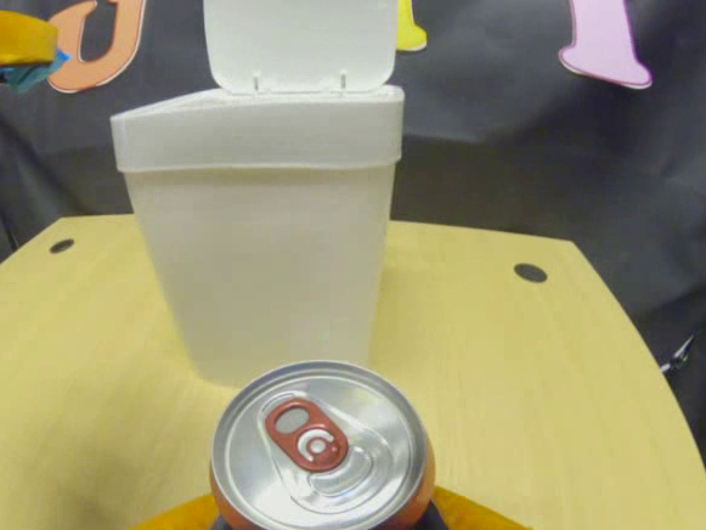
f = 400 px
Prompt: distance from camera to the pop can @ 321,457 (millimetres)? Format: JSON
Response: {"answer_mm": 89}

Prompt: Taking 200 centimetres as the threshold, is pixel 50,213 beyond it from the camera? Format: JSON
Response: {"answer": false}

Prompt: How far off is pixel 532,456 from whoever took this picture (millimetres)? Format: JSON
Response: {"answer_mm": 280}

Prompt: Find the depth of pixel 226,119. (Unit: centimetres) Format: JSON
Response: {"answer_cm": 20.1}

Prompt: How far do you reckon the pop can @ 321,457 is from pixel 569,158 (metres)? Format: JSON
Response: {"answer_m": 0.653}

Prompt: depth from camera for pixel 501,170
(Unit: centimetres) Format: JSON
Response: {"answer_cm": 59.7}

